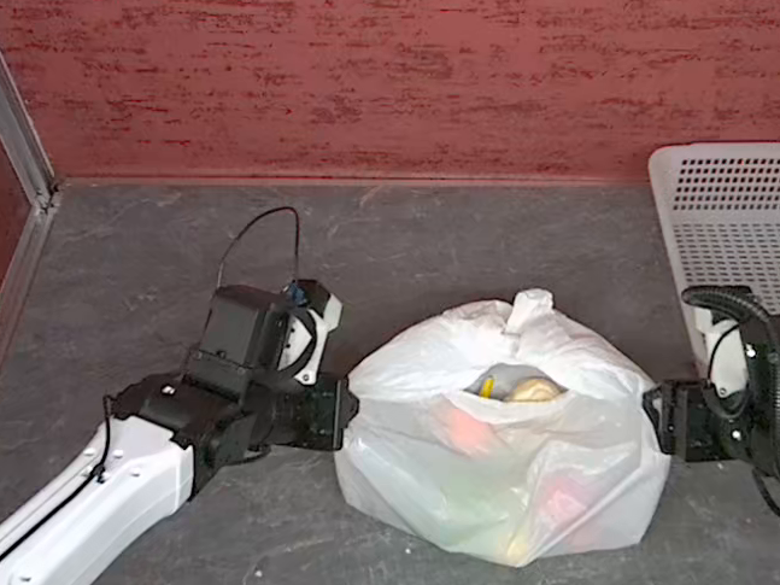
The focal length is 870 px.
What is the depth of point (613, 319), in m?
1.105
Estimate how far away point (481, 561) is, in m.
0.869
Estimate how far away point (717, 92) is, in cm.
115.6
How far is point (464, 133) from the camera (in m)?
1.188
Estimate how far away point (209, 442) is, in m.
0.601
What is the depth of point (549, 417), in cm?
95.0
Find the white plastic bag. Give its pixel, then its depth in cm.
(515, 431), 93.0 cm
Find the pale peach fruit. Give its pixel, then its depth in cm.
(512, 382), 99.9 cm
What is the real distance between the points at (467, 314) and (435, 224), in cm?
33.6
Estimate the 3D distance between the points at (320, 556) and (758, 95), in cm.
80.7
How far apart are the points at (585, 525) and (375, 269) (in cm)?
45.2
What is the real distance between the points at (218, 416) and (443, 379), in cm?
30.8
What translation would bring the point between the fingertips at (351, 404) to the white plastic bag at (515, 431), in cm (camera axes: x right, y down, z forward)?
16.9, 4.0, 7.5
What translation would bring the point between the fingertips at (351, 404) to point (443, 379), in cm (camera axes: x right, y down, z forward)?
9.0, -2.4, 1.0
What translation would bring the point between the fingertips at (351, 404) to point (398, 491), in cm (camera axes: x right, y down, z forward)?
4.6, 8.1, -1.4
